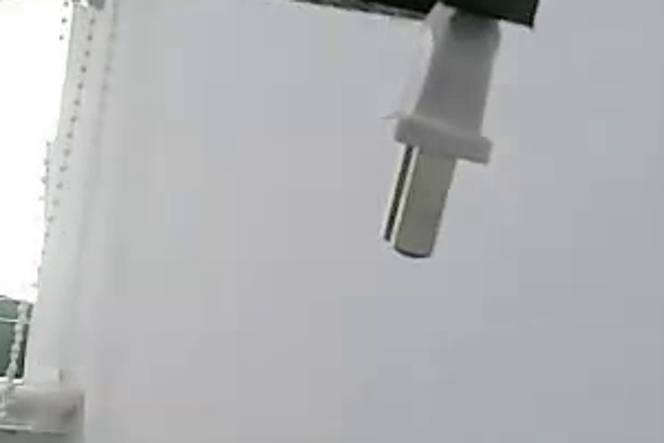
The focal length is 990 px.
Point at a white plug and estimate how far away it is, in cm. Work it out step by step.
Position in the image: (440, 131)
Endpoints: (395, 127), (483, 137)
Size in the image = sqrt((483 - 395)^2 + (137 - 127)^2) = 89 px
Real size ≈ 1.2 cm
Depth = focal length * real size / size in the image = 990 * 1.2 / 89 = 13.3 cm
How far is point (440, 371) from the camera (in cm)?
56.4
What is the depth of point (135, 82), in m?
0.705
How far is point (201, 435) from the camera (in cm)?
64.6
